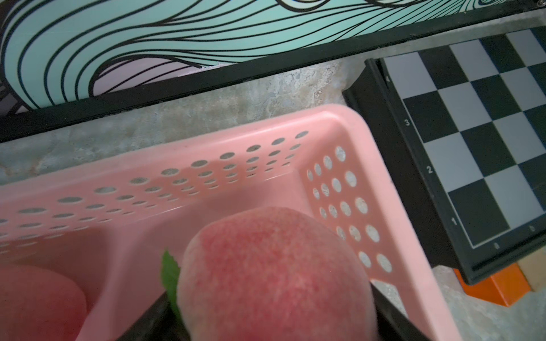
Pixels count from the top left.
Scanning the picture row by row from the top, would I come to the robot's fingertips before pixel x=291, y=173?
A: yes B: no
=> B
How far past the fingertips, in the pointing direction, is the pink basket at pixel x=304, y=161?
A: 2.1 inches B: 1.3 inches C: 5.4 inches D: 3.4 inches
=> D
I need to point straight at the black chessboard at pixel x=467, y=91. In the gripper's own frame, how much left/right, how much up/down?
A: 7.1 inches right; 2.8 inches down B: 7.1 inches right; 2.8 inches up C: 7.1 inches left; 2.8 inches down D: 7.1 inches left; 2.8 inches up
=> B
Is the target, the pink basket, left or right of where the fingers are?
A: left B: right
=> B
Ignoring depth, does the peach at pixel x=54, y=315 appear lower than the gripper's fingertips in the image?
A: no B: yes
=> B
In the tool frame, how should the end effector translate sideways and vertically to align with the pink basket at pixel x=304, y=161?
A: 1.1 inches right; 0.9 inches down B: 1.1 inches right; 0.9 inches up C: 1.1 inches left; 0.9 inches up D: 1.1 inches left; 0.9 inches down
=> B
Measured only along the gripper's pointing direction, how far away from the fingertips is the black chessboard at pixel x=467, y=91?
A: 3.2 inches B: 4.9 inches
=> B
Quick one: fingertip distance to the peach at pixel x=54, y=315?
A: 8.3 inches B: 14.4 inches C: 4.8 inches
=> C
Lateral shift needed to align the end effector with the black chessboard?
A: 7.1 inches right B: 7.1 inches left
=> A
